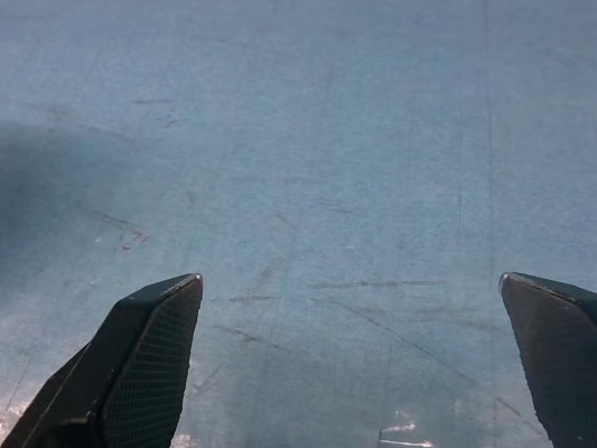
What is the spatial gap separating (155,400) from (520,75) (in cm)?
21.9

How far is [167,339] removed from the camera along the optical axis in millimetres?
81

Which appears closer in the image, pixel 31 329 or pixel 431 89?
pixel 31 329

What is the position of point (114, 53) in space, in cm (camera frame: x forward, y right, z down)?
(23.4, -9.6, -9.0)

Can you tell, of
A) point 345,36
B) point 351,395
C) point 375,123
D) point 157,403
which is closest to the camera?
point 157,403

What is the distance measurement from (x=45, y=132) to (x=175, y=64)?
2.80 inches

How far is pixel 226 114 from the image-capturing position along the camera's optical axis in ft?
0.683

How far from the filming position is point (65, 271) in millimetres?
167

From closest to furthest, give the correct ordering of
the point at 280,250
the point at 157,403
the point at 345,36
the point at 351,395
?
the point at 157,403, the point at 351,395, the point at 280,250, the point at 345,36

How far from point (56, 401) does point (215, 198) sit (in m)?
0.127

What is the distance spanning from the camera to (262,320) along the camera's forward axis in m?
0.154

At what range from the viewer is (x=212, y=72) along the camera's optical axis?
0.737 feet

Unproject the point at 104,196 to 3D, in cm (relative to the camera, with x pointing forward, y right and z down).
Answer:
(18.5, -8.1, -1.1)

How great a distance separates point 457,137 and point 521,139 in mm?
28

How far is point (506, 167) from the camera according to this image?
0.611ft

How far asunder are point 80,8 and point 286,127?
0.156m

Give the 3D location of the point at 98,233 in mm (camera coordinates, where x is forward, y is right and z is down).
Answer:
(175, -80, 4)

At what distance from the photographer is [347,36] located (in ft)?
0.771

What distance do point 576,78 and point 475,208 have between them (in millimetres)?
98

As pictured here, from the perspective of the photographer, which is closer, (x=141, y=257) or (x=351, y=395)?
(x=351, y=395)

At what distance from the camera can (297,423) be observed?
5.40 inches

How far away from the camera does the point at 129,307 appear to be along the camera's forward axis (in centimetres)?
7.6

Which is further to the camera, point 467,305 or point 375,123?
point 375,123
